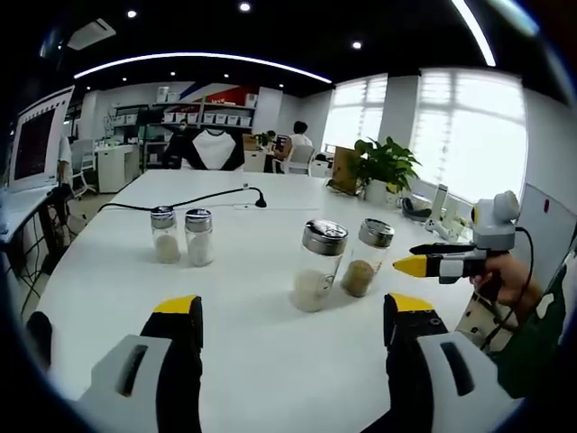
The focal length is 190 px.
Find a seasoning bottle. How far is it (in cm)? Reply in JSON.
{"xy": [323, 236], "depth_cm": 20.3}
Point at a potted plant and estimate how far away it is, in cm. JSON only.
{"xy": [381, 167], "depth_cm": 85.6}
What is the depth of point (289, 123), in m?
5.132
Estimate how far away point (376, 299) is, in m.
0.278
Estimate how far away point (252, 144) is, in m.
2.847
